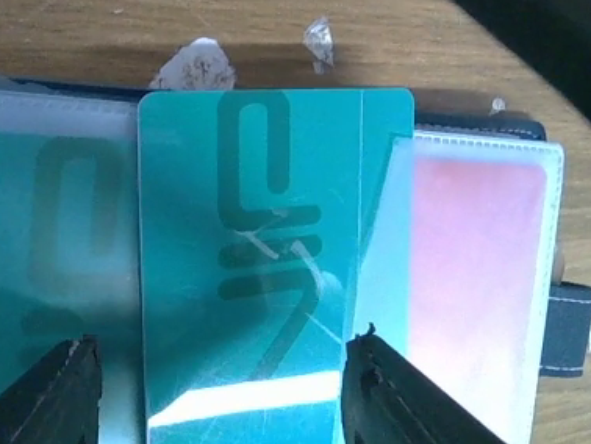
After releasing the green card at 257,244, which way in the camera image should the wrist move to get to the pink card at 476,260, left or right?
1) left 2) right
2)
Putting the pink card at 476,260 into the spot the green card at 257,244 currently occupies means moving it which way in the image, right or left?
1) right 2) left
2)
